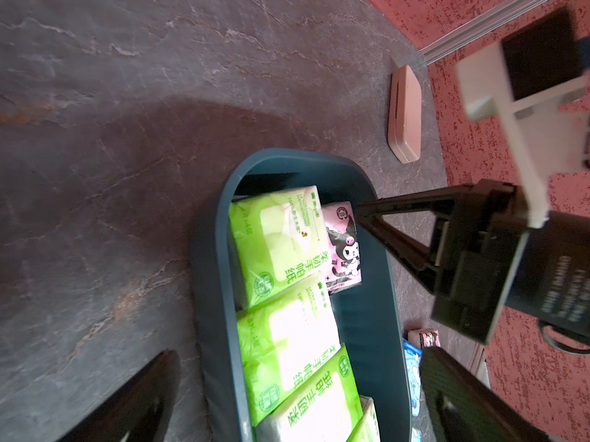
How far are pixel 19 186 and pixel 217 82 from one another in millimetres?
138

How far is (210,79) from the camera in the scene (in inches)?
7.77

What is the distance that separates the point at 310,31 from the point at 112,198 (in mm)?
281

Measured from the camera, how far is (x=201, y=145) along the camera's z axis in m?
0.19

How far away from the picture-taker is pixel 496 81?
12.4 centimetres

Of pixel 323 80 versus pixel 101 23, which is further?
pixel 323 80

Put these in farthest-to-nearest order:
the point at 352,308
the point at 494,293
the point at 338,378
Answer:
the point at 352,308 → the point at 338,378 → the point at 494,293

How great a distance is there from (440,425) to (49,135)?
8.09 inches

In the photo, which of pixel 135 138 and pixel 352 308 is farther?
pixel 352 308

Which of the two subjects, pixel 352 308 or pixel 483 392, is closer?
pixel 483 392

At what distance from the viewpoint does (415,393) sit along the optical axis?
31.7 centimetres

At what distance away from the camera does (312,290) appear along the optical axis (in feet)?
0.53

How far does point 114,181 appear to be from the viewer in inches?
5.77

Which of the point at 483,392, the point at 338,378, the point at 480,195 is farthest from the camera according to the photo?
the point at 338,378

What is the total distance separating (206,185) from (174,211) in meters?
0.03

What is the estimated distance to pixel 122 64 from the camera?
15.6 centimetres

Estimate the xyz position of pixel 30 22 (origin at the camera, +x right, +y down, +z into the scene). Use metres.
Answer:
(-0.133, -0.094, 0.129)

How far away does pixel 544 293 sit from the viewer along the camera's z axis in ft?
0.41

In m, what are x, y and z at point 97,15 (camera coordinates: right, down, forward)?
(-0.116, -0.113, 0.150)

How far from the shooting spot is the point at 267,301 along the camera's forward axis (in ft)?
0.46

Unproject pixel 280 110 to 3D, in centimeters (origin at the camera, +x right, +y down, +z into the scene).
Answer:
(-1.4, -10.2, 24.8)

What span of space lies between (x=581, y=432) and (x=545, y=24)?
36.00 inches

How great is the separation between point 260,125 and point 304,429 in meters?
0.21
